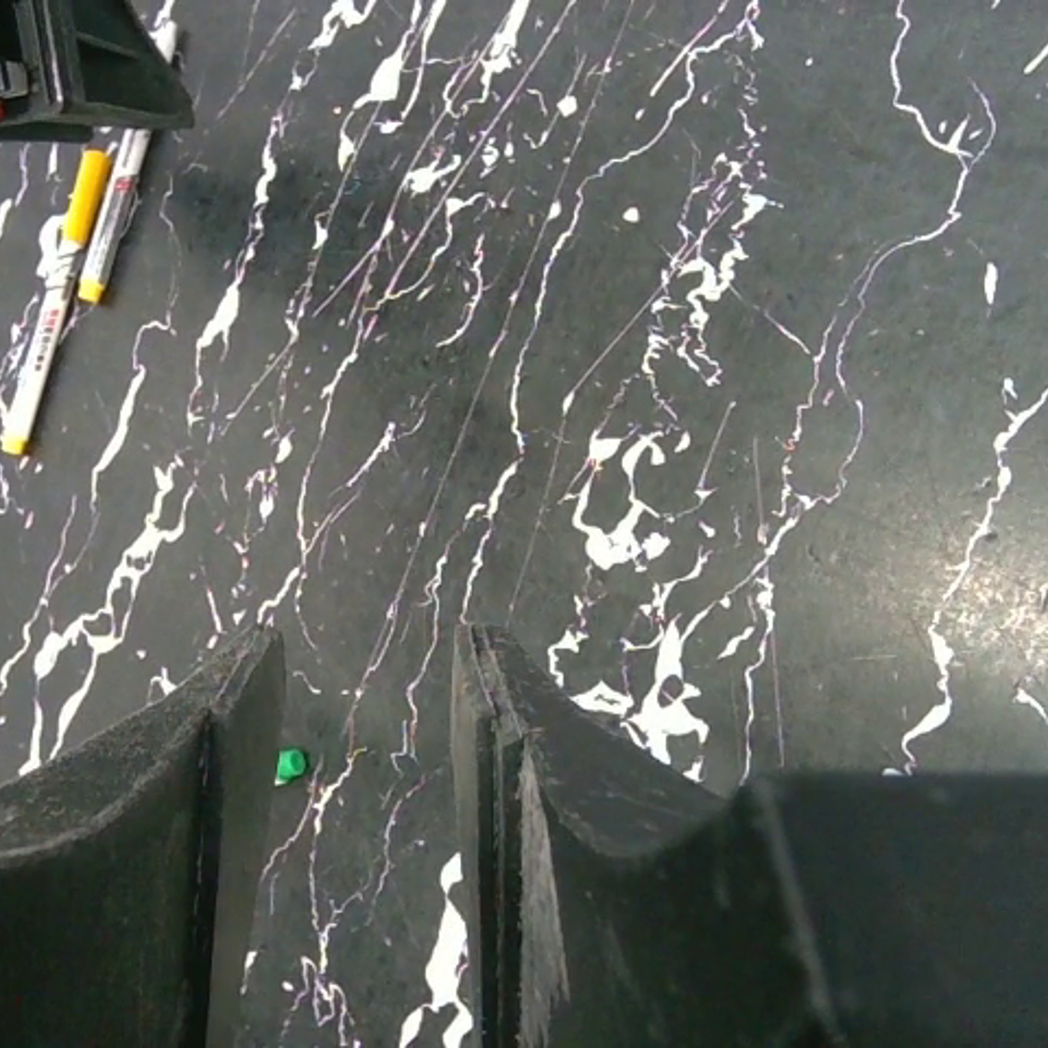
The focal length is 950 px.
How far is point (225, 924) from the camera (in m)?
0.11
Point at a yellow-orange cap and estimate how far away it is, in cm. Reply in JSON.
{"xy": [92, 175], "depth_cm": 42.6}
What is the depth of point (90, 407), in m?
0.41
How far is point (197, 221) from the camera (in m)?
0.40
